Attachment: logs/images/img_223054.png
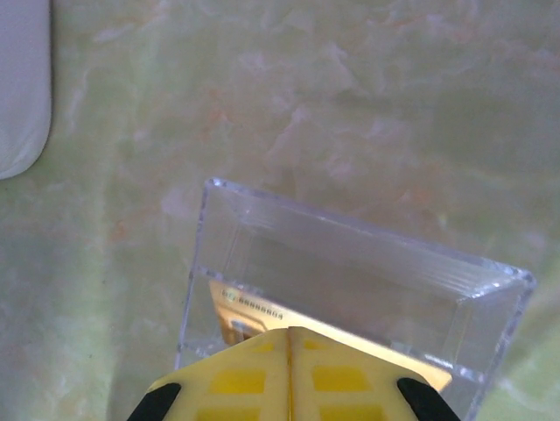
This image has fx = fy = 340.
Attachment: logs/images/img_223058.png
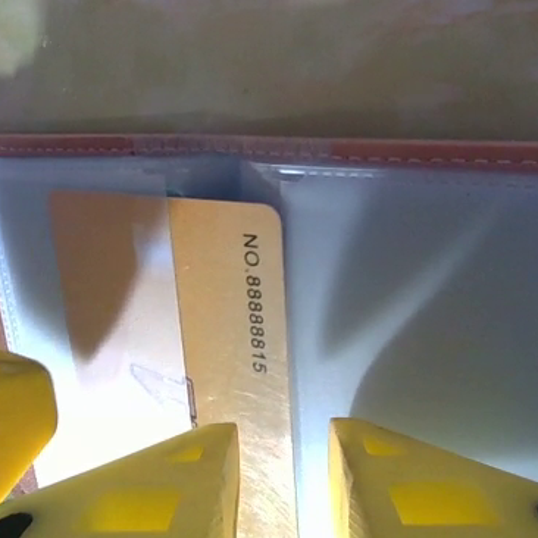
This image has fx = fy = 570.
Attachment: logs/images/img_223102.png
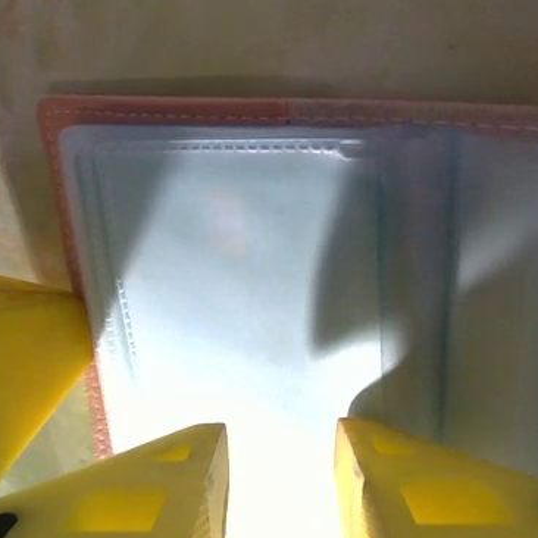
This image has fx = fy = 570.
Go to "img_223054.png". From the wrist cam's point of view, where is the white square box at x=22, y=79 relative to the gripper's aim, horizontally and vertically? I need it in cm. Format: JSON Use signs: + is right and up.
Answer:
{"right_cm": -15.8, "up_cm": 5.9}
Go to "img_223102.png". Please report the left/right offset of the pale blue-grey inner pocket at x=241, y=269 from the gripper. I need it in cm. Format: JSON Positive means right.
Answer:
{"right_cm": -0.7}
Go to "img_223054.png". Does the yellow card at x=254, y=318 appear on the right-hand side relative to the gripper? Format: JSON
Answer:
{"estimate": false}
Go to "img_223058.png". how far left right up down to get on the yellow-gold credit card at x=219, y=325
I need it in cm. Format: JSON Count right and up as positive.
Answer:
{"right_cm": -1.2, "up_cm": 1.0}
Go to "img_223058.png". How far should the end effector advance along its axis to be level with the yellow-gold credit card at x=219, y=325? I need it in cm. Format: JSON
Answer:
{"estimate_cm": 2.0}
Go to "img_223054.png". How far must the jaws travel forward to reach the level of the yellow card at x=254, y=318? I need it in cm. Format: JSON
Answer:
{"estimate_cm": 3.1}
